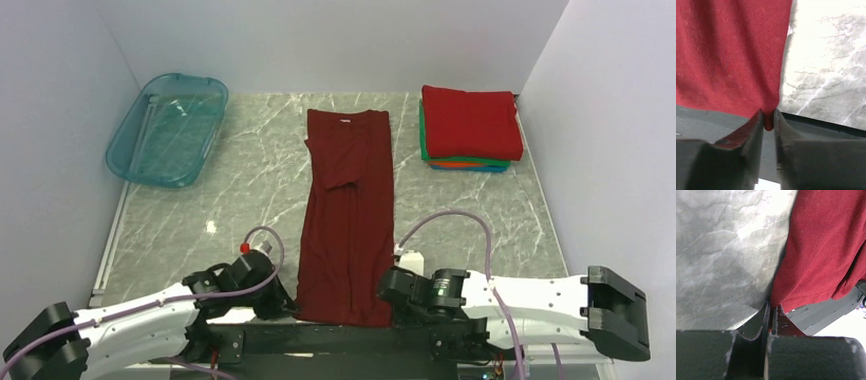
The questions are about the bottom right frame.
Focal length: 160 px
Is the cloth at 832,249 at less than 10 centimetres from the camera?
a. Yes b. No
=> b
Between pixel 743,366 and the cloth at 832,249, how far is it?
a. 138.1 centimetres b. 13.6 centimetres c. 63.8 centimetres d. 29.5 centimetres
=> b
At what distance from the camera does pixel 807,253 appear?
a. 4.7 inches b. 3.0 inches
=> a
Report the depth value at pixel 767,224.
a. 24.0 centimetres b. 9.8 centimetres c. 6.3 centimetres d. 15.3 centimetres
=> b
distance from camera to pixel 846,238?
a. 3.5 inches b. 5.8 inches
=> b
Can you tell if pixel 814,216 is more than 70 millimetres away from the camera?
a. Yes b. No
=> a
